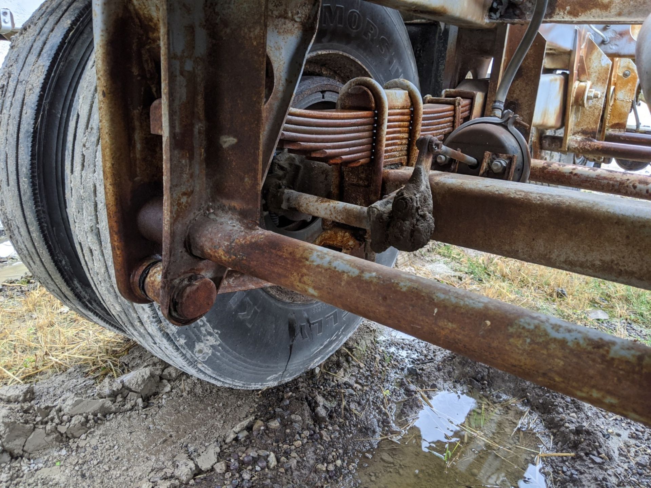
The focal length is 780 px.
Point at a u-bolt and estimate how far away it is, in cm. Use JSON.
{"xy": [379, 127], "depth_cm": 161.0}
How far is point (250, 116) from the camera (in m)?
1.286
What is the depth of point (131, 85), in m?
1.272
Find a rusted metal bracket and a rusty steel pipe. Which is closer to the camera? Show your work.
Rusted metal bracket: at (407, 208), depth ≈ 132.2 cm
Rusty steel pipe: at (326, 208), depth ≈ 148.3 cm
Compare the depths: 132.2 < 148.3
Answer: rusted metal bracket
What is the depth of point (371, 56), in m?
1.907
